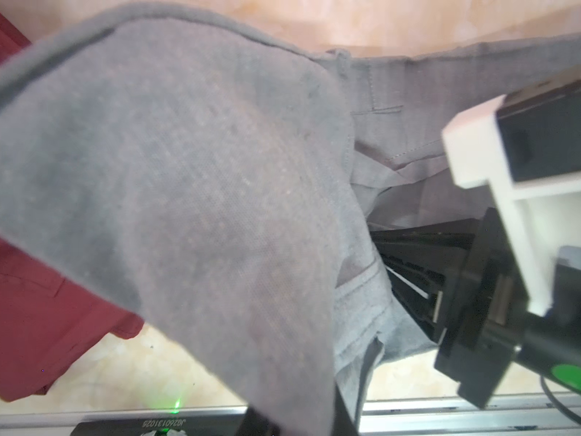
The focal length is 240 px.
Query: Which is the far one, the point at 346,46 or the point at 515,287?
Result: the point at 346,46
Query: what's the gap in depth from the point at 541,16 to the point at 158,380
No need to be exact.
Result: 8 centimetres
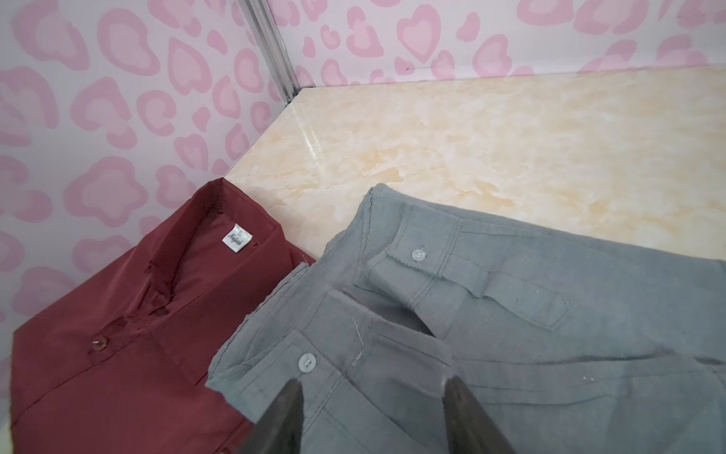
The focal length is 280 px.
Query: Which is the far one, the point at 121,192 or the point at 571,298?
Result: the point at 121,192
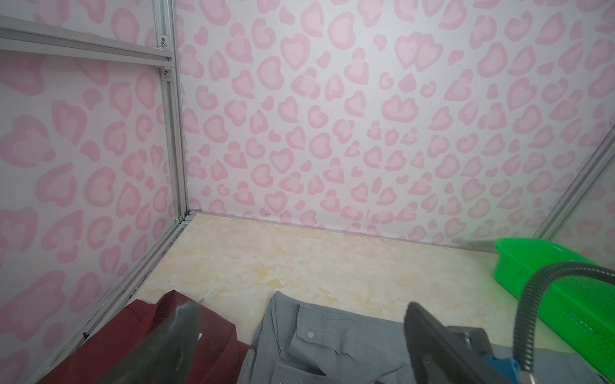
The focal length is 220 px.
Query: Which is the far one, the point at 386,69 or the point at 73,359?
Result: the point at 386,69
